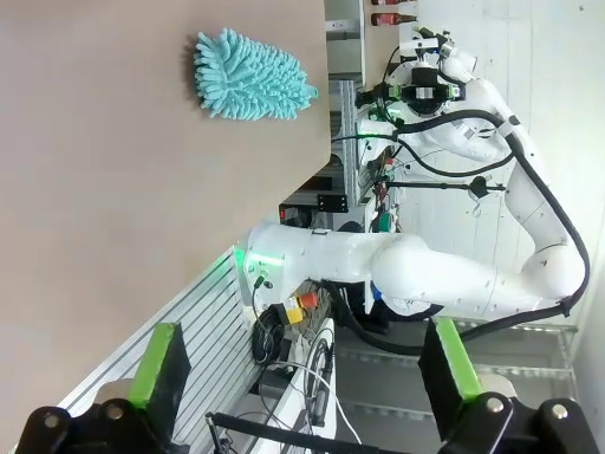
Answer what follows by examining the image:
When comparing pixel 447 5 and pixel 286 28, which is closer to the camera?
pixel 286 28

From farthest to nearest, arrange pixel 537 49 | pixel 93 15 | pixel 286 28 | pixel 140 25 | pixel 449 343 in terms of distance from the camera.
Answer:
1. pixel 537 49
2. pixel 286 28
3. pixel 140 25
4. pixel 93 15
5. pixel 449 343

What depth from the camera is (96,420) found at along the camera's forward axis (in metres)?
0.091

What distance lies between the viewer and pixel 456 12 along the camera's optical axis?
2.838 m

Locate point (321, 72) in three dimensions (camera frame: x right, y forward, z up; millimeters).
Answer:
(44, 919, 345)

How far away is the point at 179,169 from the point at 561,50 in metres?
3.323

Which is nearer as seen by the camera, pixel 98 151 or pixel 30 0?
pixel 30 0

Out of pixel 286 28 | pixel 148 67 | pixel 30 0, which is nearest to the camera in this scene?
pixel 30 0

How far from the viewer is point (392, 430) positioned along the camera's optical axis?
122.69 inches

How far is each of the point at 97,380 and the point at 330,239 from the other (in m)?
0.556

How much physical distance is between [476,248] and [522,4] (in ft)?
6.780

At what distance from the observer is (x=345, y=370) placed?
11.783 ft

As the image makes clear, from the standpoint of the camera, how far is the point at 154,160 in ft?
1.422

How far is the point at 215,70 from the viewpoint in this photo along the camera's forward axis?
1.579 feet

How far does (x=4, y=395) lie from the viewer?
0.264m

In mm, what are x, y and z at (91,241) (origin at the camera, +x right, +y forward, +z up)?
(-192, 359, -14)

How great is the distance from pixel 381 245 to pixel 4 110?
0.762 m

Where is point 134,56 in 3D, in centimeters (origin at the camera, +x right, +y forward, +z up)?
(-16.8, 38.2, 17.0)

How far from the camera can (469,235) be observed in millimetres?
3493

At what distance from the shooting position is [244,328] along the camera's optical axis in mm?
983

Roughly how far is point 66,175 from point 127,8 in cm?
17.7

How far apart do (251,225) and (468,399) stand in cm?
57.8
